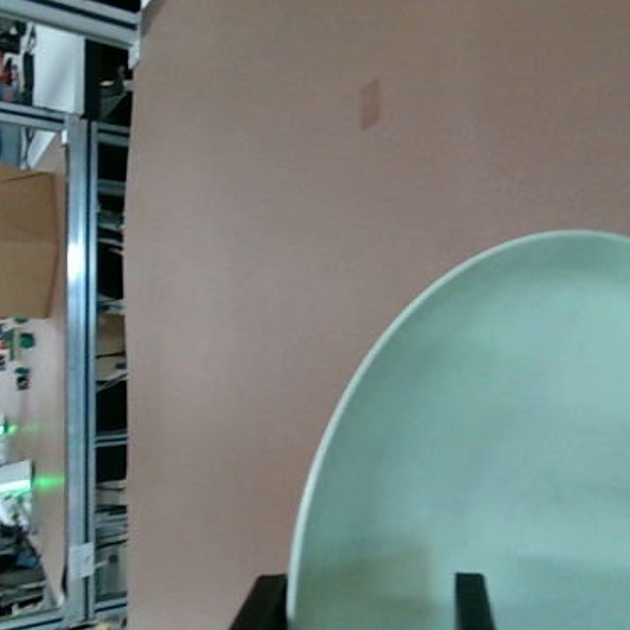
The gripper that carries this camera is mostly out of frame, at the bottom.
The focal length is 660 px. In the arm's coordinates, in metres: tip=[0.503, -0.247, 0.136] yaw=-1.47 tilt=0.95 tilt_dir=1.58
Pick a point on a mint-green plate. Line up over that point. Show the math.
Mint-green plate: at (568, 428)
Spot straight below the gripper: (373, 607)
Error right in the picture ~ 0.009 m
Error up in the picture ~ 0.040 m
Picture right, in the arm's axes = (cos(yaw), sin(yaw)) = (cos(-1.47), sin(-1.47)) = (0.101, -0.995)
Picture up, in the arm's axes = (-sin(yaw), cos(yaw)) = (0.995, 0.101)
Move = error right * picture right + error up * picture up = 0.009 * (0.101, -0.995) + 0.040 * (0.995, 0.101) = (0.041, -0.005) m
New position = tip + move = (0.503, -0.247) + (0.041, -0.005) = (0.544, -0.252) m
Length of the move = sqrt(0.041**2 + (-0.005)**2) = 0.041 m
Lined up already (within 0.02 m)? 0.041 >= 0.02, so no
